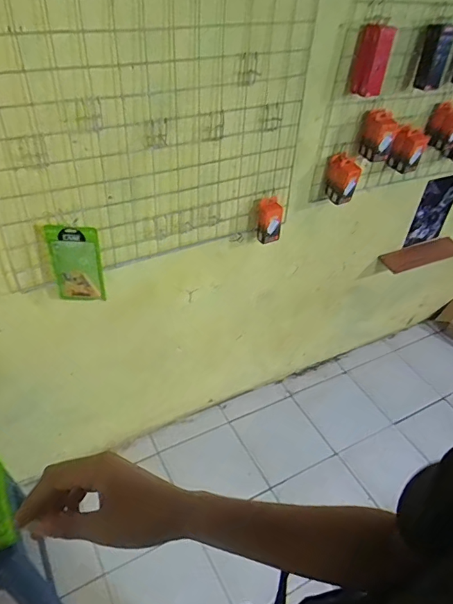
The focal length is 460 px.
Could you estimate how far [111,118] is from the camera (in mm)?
928

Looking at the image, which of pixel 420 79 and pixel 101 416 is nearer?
pixel 420 79

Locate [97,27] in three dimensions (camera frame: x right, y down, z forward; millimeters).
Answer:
(-237, -503, 843)

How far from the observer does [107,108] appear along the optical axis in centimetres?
91.6

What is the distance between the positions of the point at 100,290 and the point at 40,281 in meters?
0.14

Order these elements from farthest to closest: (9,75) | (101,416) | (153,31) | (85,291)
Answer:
(101,416), (85,291), (153,31), (9,75)

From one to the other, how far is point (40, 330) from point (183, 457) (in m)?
0.76

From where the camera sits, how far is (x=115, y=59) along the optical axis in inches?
34.87

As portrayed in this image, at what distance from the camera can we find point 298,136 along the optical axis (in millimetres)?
1217

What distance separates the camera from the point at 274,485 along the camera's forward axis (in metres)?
1.65

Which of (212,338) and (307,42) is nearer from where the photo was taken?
(307,42)

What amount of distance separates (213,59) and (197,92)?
74 millimetres

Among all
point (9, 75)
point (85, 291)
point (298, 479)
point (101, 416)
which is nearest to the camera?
point (9, 75)

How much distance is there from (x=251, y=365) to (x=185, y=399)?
30.0cm

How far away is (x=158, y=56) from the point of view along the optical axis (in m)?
0.93

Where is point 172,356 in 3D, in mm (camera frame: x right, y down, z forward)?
(-185, 189, 1589)

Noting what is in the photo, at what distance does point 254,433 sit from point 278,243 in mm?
833

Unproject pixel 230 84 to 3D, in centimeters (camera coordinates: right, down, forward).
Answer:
(0.9, -49.5, 104.8)

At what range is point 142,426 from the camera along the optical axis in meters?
1.66

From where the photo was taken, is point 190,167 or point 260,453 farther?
point 260,453

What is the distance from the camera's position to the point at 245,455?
176.0 cm

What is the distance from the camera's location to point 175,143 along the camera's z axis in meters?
1.04

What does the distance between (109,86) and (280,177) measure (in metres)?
0.53
